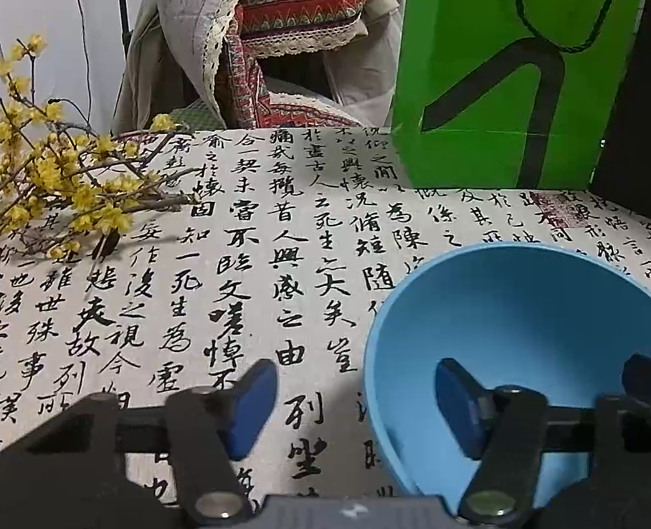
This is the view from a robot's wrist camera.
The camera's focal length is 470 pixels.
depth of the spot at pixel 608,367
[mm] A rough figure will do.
199 mm
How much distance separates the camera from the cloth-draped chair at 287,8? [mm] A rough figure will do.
784 mm
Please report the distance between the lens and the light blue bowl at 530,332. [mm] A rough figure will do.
225 mm
